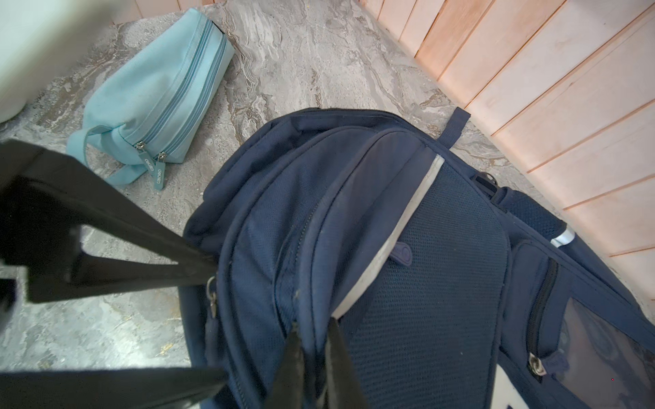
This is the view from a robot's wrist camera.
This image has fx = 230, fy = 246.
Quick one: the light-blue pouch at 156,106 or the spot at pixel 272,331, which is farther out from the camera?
the light-blue pouch at 156,106
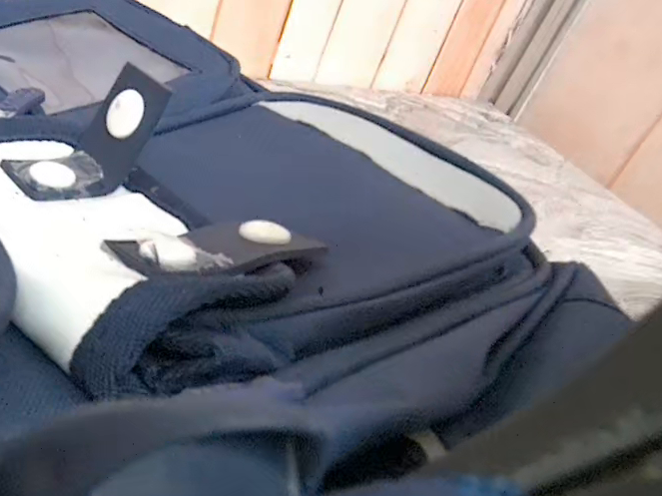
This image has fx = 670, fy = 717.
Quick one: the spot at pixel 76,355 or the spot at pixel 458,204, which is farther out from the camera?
the spot at pixel 458,204
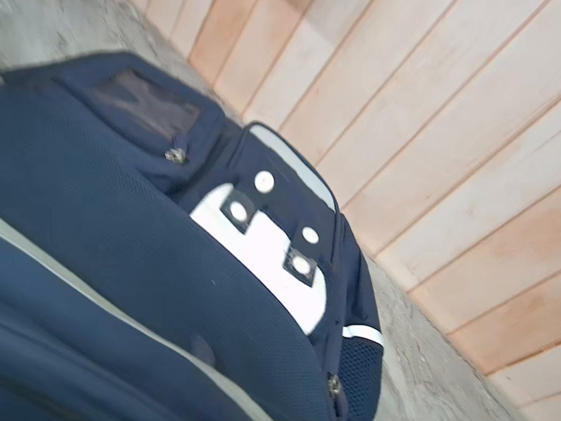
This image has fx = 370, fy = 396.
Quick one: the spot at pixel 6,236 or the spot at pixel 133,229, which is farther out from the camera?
the spot at pixel 133,229
